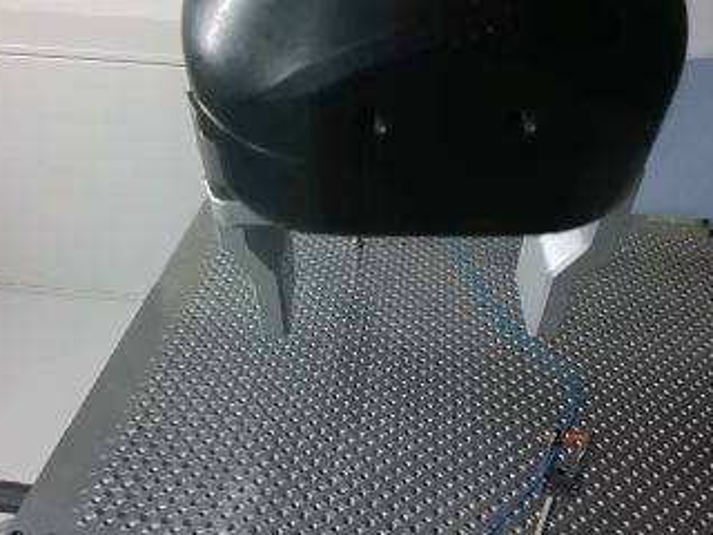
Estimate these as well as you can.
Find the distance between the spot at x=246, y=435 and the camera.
679 millimeters
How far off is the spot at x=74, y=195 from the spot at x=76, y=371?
447 millimeters
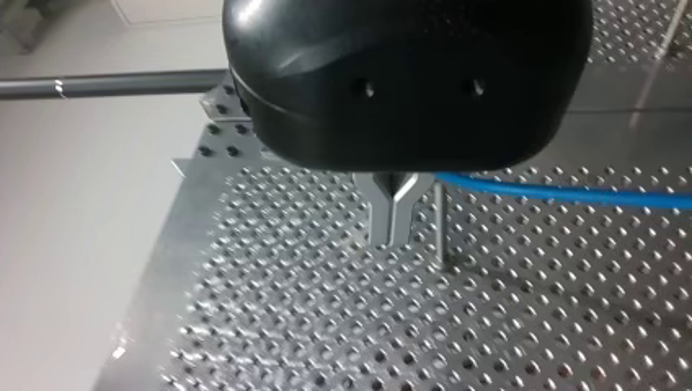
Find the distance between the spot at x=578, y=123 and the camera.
442 millimeters
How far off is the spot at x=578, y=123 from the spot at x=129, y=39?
1870 millimeters
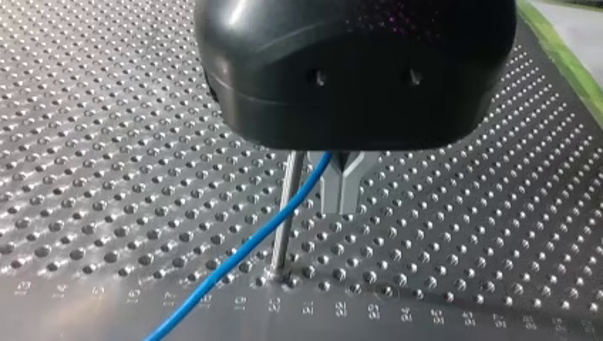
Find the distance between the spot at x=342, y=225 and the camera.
307 millimeters
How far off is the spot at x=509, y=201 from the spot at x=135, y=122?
312 millimeters
